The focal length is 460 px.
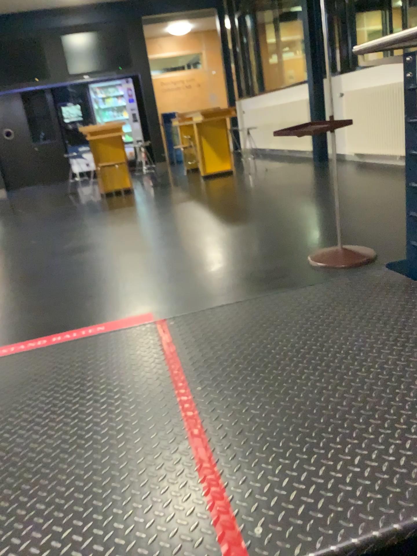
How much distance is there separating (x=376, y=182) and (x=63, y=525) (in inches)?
148

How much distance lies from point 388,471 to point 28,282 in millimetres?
2450

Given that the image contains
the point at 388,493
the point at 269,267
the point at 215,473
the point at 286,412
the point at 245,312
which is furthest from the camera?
the point at 269,267

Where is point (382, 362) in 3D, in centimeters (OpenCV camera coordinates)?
(54, 28, 145)

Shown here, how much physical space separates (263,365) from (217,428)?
0.34 meters

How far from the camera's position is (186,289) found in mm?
2369

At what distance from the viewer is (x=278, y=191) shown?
4.70 m

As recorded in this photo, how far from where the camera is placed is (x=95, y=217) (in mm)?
4809

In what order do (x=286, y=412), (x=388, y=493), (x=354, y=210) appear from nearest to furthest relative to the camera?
(x=388, y=493), (x=286, y=412), (x=354, y=210)

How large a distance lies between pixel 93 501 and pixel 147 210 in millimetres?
3802

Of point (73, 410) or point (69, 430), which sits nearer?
point (69, 430)

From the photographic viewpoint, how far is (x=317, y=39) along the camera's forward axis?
2199 millimetres

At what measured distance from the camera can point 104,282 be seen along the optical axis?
2.67 m

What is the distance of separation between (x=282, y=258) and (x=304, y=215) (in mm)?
1041

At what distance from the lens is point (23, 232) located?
4.57 m

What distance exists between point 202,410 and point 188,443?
0.47 feet

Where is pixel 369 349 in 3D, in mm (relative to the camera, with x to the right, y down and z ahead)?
(534, 257, 1535)

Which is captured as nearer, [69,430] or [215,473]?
[215,473]

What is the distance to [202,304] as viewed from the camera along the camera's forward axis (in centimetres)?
214

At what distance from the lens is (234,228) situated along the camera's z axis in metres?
3.46

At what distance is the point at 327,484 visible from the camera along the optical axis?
1.02 metres

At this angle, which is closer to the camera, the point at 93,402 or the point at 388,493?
the point at 388,493

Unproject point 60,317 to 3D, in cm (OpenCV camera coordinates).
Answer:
(-71, 22, 226)
